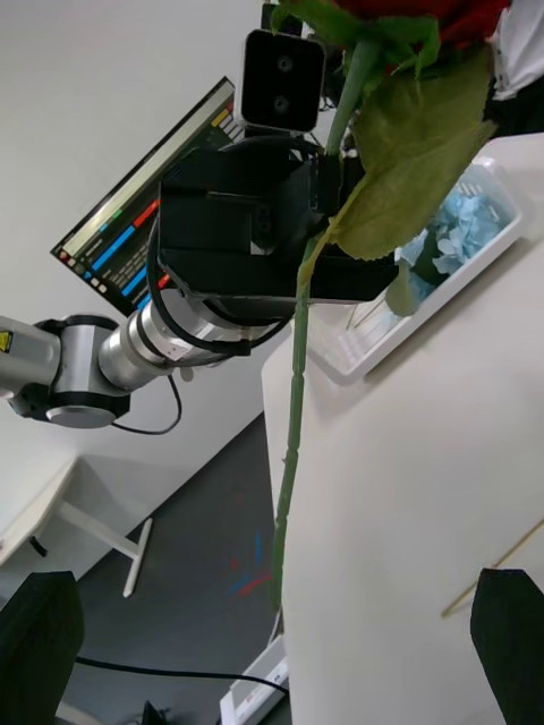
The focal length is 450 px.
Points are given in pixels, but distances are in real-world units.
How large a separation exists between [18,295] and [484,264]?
2.379 m

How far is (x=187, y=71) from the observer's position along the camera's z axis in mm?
2017

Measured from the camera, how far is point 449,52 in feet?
0.432

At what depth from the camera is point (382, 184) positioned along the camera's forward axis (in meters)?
0.145

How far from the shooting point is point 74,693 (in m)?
2.347

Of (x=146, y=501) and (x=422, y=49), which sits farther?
(x=146, y=501)

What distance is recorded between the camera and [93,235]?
182.8 cm

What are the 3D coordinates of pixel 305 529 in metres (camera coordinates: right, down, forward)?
(0.051, 0.214, 0.575)

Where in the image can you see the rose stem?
[295, 429]

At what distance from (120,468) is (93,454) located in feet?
0.649

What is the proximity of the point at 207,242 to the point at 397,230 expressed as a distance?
8.8 cm

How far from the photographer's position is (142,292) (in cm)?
189.2

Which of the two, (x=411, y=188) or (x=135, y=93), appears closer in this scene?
(x=411, y=188)

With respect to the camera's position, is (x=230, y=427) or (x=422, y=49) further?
(x=230, y=427)

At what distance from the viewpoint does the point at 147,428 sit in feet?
9.192

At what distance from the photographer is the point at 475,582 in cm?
36.1

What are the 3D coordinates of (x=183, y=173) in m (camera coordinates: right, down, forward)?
(-0.037, -0.085, 0.197)

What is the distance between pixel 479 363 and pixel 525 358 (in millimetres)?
55
